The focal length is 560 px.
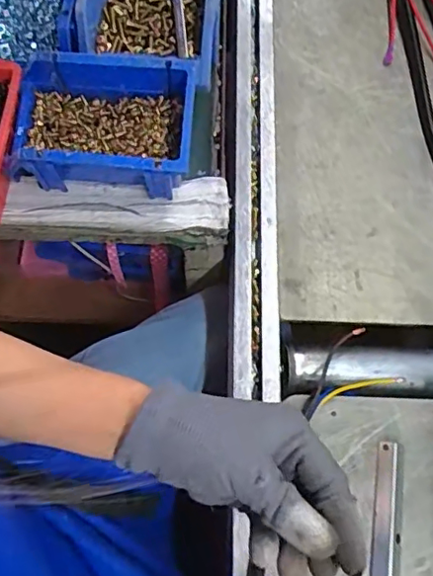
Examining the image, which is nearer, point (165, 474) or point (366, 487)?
point (165, 474)

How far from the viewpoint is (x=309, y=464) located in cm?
33.5

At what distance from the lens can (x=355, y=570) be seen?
1.034 ft

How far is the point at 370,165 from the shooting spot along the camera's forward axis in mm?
543

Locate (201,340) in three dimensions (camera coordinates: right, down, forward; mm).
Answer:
(-16, 53, 579)

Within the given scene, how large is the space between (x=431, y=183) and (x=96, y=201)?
32.2 centimetres

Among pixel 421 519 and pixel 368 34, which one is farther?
pixel 368 34

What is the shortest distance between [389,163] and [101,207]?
282mm

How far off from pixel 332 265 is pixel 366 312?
0.169ft

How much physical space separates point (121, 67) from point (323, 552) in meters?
0.383

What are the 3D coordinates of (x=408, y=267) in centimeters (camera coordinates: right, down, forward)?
(17.4, -2.0, 51.7)

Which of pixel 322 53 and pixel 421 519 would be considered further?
pixel 322 53

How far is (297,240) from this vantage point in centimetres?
52.1

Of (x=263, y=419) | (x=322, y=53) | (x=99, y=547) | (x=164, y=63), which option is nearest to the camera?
(x=263, y=419)

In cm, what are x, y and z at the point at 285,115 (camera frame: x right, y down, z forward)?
(6.9, -17.5, 55.4)

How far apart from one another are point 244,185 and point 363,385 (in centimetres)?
21.1

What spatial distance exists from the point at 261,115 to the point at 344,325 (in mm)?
224

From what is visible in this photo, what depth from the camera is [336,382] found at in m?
0.501

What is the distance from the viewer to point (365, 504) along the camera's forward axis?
467 mm

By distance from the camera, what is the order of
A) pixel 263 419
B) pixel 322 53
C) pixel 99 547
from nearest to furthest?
1. pixel 263 419
2. pixel 99 547
3. pixel 322 53

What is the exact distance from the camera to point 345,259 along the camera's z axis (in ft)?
1.710

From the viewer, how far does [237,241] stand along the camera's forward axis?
523mm

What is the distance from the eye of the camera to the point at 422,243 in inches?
20.74
